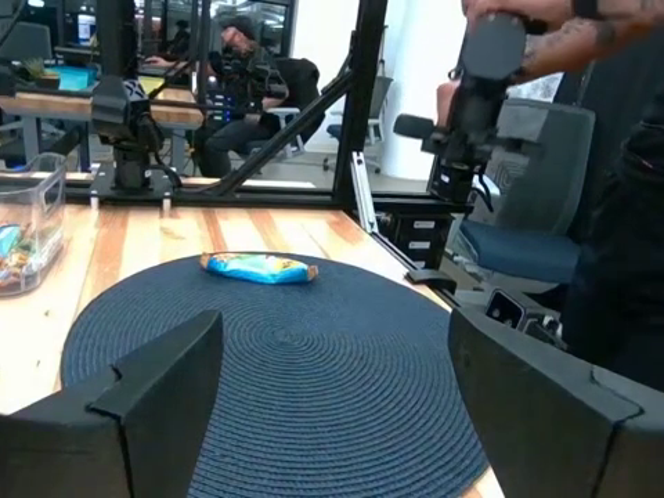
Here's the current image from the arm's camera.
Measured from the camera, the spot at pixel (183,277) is 49 centimetres away.
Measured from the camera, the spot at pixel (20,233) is 41 centimetres away.
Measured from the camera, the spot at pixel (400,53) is 339 centimetres away.
